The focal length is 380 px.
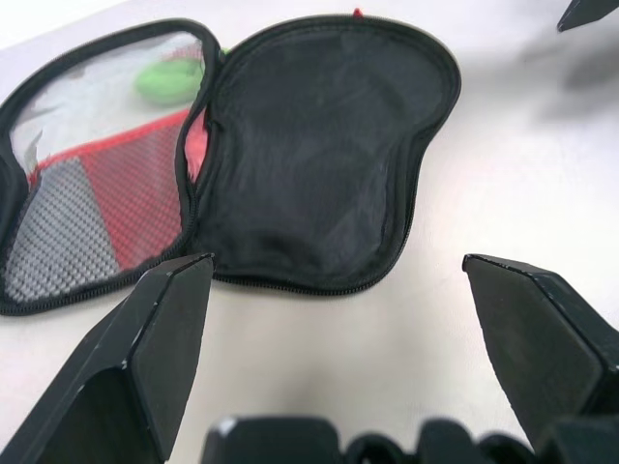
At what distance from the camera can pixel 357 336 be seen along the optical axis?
17.1 centimetres

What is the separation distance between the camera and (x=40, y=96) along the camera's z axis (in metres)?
0.313

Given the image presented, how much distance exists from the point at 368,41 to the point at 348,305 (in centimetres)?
22.7

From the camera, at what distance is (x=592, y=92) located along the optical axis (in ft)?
0.828

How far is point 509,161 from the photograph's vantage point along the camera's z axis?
22.5cm

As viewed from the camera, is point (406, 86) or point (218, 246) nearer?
point (218, 246)

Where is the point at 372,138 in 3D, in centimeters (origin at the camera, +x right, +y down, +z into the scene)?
(3.9, -5.9, 23.6)

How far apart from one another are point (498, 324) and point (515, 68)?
267 millimetres

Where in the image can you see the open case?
[319,164]

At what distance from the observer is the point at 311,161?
0.229 m

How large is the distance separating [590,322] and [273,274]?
0.140 meters

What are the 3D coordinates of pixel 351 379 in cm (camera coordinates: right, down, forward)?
(1.8, 6.1, 15.9)

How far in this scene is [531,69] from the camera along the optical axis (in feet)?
0.914

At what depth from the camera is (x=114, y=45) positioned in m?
0.340

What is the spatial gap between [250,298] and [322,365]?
51 mm

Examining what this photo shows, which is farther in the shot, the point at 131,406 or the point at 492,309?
the point at 492,309

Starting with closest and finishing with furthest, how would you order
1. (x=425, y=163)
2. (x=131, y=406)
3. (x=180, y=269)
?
1. (x=131, y=406)
2. (x=180, y=269)
3. (x=425, y=163)

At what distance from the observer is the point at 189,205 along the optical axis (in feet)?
0.679
